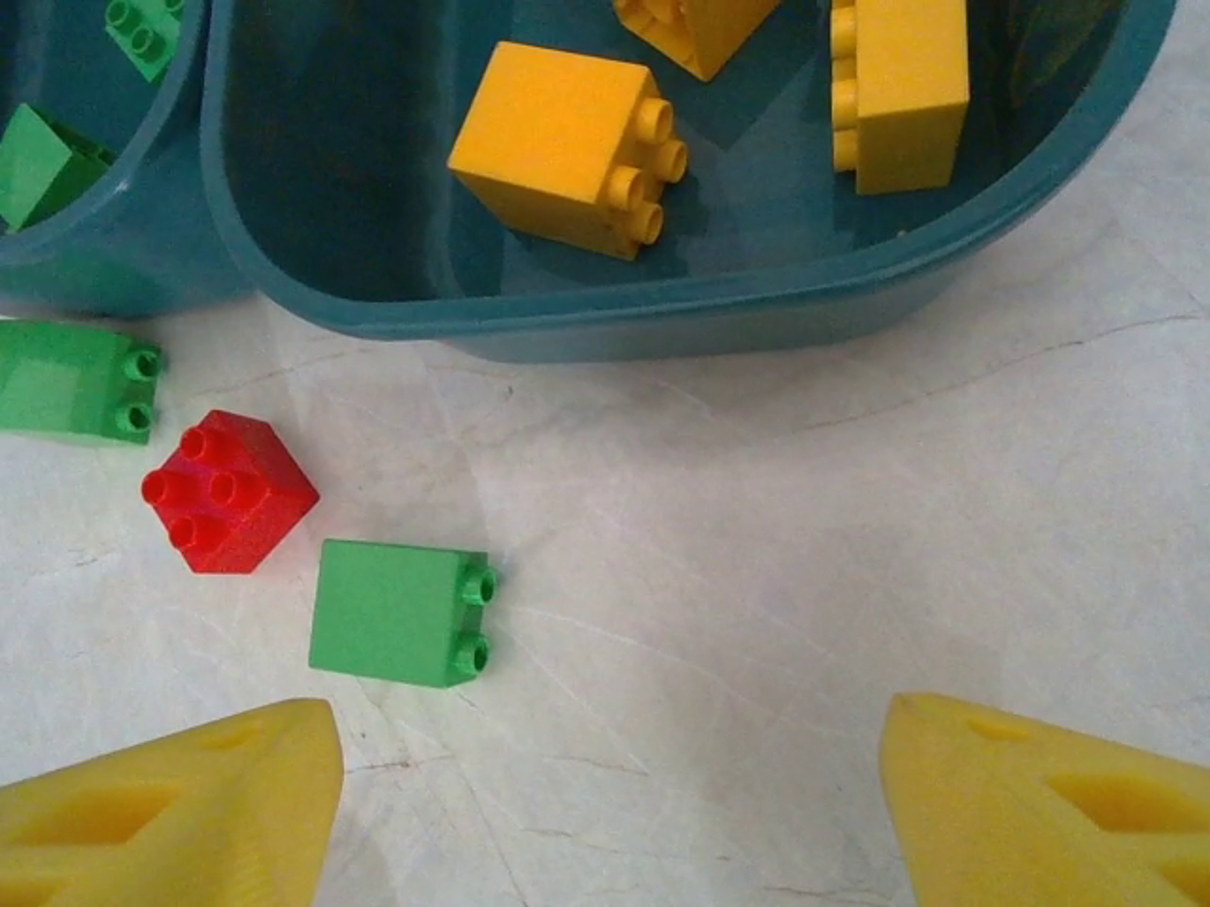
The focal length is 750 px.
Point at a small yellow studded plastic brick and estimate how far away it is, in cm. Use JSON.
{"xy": [570, 150], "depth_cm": 15.7}
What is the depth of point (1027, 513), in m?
0.150
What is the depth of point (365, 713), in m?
0.189
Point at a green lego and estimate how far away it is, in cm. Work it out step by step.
Pixel: (397, 605)
Edge pixels: (316, 604), (480, 622)
Size in pixels = √((480 - 316)² + (622 - 604)²) = 165 px
Real size ≈ 4.0 cm
Distance from the camera = focal length × real size / size in pixels = 750 × 4.0 / 165 = 18.2 cm
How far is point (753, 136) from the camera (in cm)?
17.9
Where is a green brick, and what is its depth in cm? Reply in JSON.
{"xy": [51, 165], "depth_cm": 21.1}
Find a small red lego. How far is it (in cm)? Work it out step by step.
Pixel: (229, 496)
Edge pixels: (183, 436), (272, 551)
Size in pixels = √((272 - 183)² + (551 - 436)²) = 145 px
Real size ≈ 3.8 cm
Distance from the camera = focal length × real size / size in pixels = 750 × 3.8 / 145 = 19.7 cm
